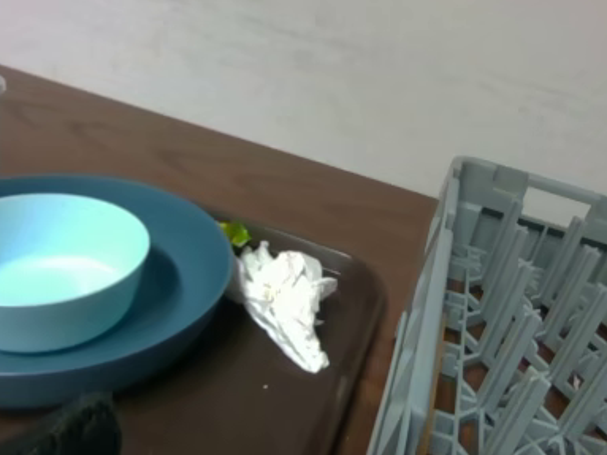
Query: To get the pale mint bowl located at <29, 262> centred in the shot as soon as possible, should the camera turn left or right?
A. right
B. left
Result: B
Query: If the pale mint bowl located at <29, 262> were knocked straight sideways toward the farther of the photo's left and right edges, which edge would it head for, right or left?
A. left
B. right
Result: B
